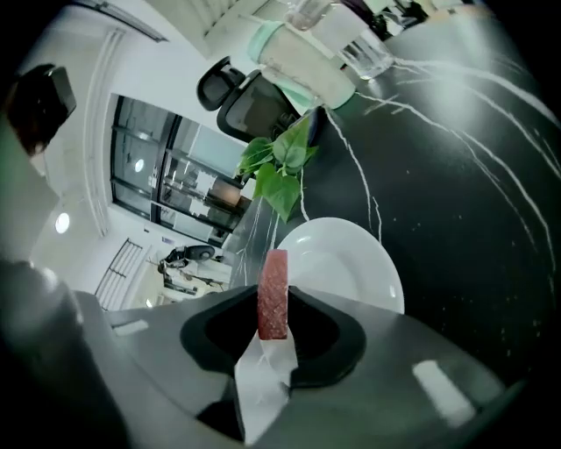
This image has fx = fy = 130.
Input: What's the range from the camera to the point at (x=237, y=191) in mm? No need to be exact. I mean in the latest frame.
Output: 3291 millimetres
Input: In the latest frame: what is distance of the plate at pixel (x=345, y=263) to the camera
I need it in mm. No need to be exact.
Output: 91 millimetres
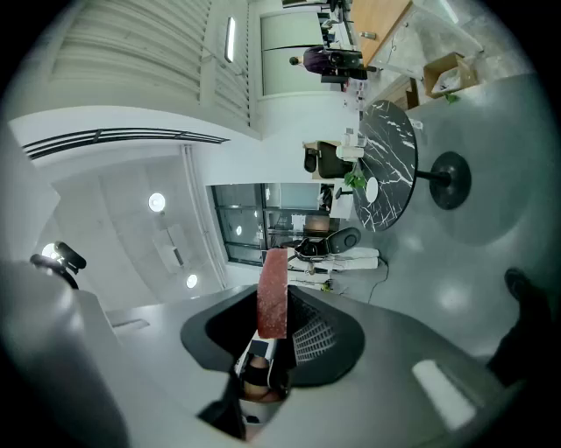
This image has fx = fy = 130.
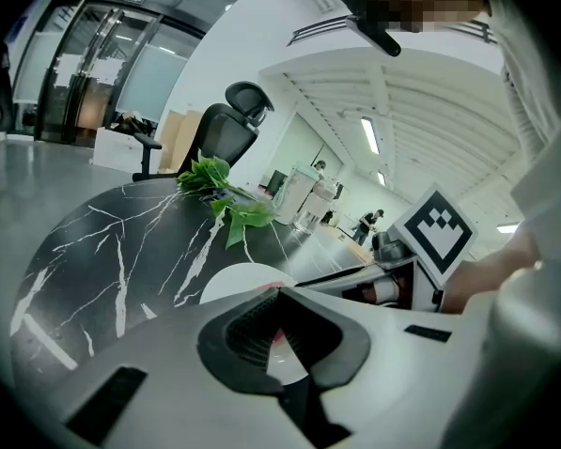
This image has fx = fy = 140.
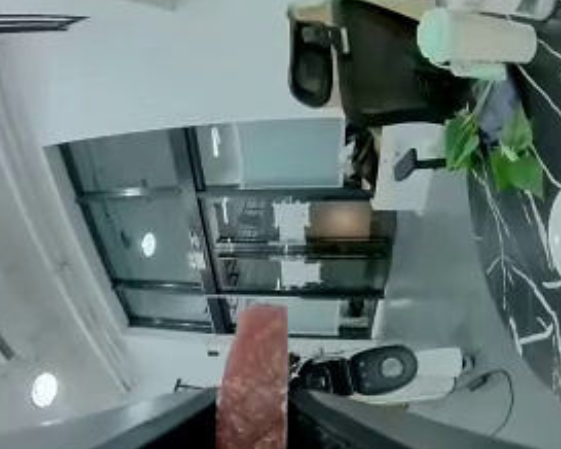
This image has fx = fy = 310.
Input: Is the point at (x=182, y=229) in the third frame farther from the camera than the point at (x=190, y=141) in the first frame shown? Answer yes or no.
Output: no
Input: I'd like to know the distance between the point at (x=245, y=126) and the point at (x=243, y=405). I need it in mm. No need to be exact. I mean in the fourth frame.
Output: 3487 millimetres
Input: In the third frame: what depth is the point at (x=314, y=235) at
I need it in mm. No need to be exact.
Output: 496 millimetres
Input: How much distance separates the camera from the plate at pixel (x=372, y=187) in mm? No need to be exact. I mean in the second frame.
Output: 700 millimetres
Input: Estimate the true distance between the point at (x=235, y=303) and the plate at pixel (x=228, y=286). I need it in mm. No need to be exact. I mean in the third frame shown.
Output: 90 millimetres
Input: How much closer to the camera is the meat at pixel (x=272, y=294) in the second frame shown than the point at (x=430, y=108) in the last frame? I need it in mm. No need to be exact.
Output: 858 millimetres
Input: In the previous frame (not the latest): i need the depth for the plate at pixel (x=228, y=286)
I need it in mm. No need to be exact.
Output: 156 millimetres
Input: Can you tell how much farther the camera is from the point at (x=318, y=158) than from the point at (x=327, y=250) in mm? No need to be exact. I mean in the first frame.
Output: 79 millimetres
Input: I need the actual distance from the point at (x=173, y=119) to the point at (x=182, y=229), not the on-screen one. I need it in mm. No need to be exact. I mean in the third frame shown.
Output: 2617 millimetres
